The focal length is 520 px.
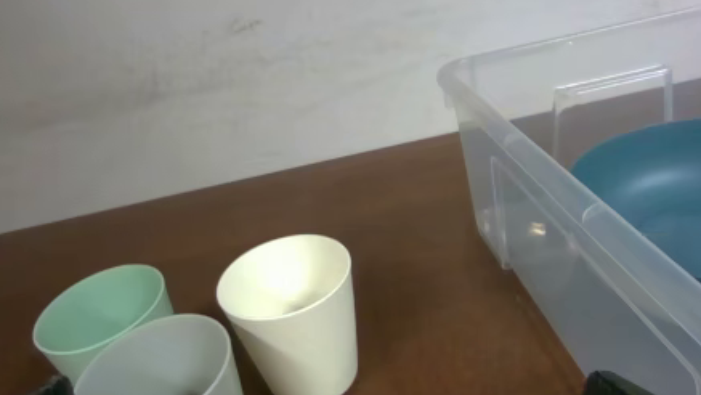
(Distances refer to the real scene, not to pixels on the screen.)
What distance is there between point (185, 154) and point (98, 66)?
0.13 m

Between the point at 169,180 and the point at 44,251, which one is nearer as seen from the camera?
the point at 44,251

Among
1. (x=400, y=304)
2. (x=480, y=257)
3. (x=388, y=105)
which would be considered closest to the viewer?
(x=400, y=304)

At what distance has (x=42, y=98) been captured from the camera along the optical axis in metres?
0.56

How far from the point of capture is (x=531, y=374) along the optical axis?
0.30 meters

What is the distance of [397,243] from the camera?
449 millimetres

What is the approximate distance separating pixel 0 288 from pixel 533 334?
19.57 inches

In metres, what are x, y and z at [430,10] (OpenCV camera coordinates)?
(0.087, -0.203, 0.576)

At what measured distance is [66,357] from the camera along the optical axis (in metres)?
0.27

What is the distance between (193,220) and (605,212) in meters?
0.45

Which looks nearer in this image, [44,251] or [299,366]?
[299,366]

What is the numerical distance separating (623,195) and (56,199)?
0.60 metres

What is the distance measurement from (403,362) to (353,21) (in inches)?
15.03

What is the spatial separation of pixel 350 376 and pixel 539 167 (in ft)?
0.54

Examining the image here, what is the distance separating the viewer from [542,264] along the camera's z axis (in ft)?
1.01

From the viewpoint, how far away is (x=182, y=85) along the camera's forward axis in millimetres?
575

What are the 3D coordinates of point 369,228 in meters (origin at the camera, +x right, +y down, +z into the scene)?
(0.017, 0.029, 0.478)

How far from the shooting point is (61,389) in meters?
0.09

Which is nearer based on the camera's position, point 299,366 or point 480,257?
point 299,366

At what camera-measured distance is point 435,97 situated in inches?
24.31

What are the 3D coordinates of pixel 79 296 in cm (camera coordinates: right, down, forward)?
(-16.9, 6.1, 31.6)

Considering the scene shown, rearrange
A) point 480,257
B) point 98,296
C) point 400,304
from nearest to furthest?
point 98,296 → point 400,304 → point 480,257

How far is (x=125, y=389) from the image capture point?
0.26 metres
